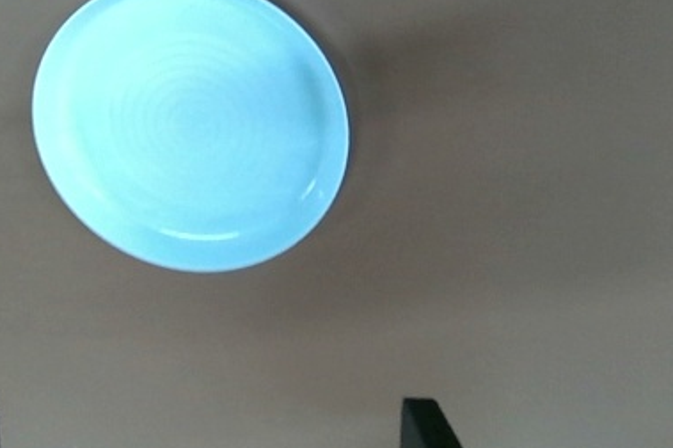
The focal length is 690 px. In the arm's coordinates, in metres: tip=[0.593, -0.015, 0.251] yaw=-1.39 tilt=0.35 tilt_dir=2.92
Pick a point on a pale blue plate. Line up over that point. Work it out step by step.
Pale blue plate: pixel (190, 123)
Spot straight below the gripper: (291, 79)
Offset right in the image ≈ -0.060 m
Offset up in the image ≈ -0.031 m
Image right, in the arm's axes = (cos(yaw), sin(yaw)) = (cos(-1.39), sin(-1.39)) = (0.180, -0.984)
Image up, in the arm's axes = (-sin(yaw), cos(yaw)) = (0.984, 0.180)
Move = offset right * image right + offset up * image up = -0.060 * (0.180, -0.984) + (-0.031) * (0.984, 0.180) = (-0.041, 0.053) m
New position = tip + move = (0.593, -0.015) + (-0.041, 0.053) = (0.552, 0.038) m
Distance to move = sqrt((-0.041)^2 + 0.053^2) = 0.067 m
Lined up before moving (within 0.02 m)? 0.067 >= 0.02, so no
